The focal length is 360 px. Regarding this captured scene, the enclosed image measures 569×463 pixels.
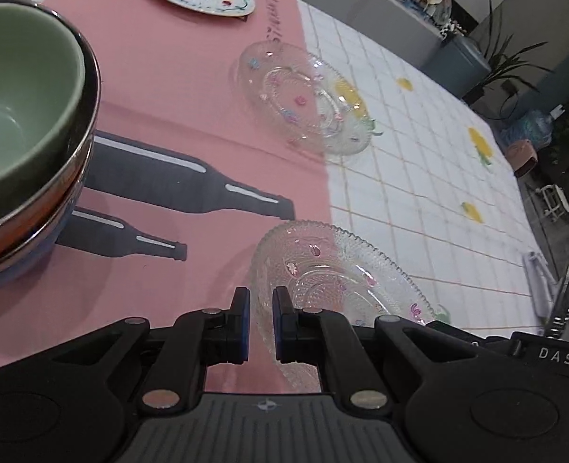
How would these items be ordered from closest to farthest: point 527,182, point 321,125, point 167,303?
point 167,303 < point 321,125 < point 527,182

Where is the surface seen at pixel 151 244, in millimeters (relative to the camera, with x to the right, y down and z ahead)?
(-75, 8, 191)

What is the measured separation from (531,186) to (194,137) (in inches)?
108.37

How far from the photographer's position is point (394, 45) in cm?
147.5

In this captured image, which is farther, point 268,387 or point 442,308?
point 442,308

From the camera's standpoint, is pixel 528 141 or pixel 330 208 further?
pixel 528 141

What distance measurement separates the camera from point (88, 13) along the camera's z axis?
0.24 m

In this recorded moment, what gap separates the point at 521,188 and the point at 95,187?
2494 mm

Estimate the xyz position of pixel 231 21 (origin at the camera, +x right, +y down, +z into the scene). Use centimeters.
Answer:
(-5.6, -23.0, 33.7)

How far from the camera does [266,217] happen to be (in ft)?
0.80

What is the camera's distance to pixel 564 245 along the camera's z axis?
7.207 ft

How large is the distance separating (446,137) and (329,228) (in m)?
0.38

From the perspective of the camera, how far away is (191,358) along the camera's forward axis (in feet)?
0.25

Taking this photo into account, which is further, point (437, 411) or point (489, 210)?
point (489, 210)

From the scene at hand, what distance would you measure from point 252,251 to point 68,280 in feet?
0.37

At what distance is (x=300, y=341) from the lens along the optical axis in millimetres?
102

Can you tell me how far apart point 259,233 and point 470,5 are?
2012 mm

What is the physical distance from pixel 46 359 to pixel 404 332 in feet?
0.30

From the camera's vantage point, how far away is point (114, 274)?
0.17 metres

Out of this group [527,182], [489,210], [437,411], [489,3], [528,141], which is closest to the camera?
[437,411]

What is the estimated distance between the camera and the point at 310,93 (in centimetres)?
34.3

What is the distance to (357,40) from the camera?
1.632 feet

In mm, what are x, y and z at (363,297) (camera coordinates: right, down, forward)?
(48, 40, 209)
